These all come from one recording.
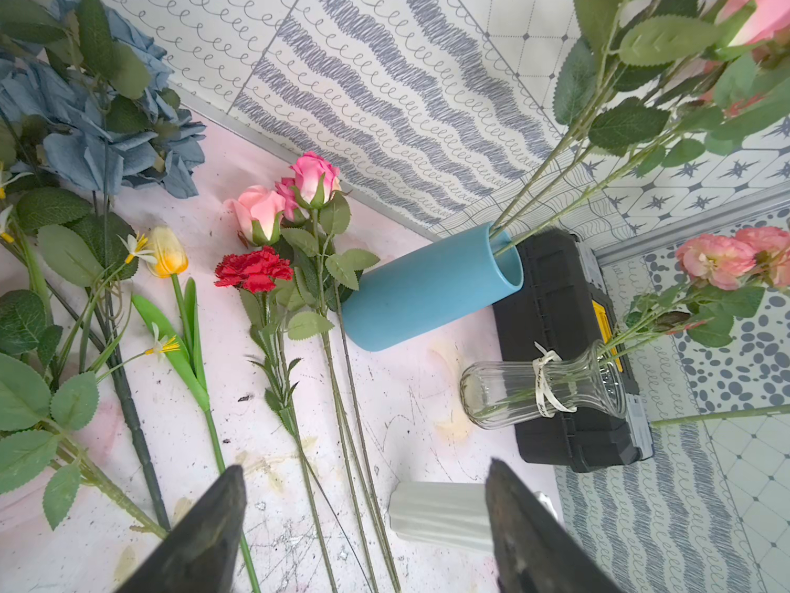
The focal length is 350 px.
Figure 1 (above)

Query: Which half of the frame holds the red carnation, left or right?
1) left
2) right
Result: 1) left
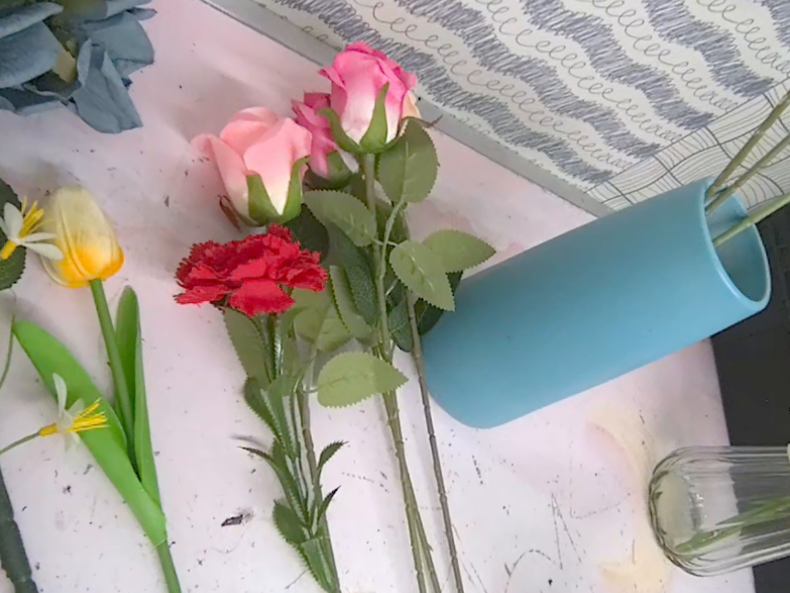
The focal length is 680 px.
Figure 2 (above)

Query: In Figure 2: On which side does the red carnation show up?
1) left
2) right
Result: 1) left
